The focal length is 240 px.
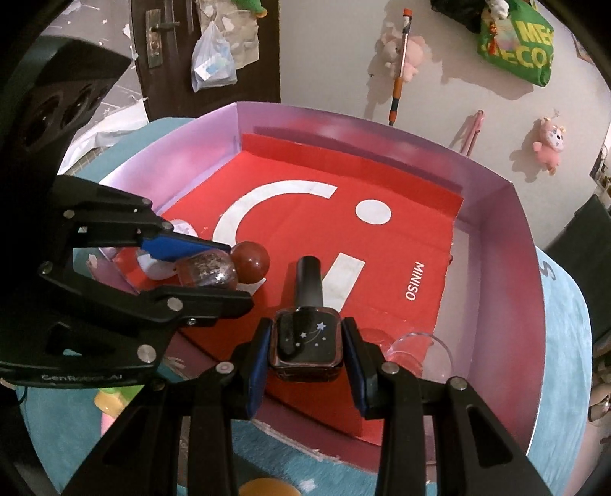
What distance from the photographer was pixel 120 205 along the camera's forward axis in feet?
0.34

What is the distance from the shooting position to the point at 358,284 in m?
0.16

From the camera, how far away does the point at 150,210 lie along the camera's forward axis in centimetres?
12.0

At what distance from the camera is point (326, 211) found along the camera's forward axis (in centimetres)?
20.1

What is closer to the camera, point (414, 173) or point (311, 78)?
point (414, 173)

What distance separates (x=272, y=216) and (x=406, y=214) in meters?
0.12

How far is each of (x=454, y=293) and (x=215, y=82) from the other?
3.301 ft

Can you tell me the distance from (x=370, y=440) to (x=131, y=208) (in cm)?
19.2

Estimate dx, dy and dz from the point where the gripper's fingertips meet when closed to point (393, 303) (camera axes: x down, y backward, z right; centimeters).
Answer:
(-1.1, -1.9, 5.7)

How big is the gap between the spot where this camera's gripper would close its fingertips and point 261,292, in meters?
0.04

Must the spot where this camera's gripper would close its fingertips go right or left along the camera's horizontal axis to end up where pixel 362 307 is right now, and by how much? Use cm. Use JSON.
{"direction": "right", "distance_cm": 3.6}

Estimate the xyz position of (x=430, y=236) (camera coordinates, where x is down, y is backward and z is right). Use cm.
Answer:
(-2.4, -18.0, 10.6)

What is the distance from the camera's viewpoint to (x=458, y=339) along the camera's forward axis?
133 mm

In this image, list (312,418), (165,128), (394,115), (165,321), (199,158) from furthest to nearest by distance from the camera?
1. (394,115)
2. (165,128)
3. (199,158)
4. (312,418)
5. (165,321)

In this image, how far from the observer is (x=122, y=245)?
104mm

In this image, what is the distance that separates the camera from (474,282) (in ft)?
0.52

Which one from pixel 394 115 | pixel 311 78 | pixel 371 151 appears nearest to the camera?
pixel 371 151

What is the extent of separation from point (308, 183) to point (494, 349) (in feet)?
0.70

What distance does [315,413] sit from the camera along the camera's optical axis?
0.11 meters

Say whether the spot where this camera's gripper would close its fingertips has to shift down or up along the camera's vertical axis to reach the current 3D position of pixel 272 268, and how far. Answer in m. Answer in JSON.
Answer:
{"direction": "up", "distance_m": 0.034}

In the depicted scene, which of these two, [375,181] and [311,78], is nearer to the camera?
[375,181]

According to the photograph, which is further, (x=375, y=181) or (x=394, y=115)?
(x=394, y=115)

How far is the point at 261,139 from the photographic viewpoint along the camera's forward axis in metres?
0.24

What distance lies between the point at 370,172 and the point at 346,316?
5.61 inches

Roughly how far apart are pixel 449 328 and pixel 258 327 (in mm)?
128

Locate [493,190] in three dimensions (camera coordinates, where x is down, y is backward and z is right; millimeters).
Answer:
(-69, -156, 173)

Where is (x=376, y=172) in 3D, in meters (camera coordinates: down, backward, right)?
(-0.089, -0.205, 0.067)
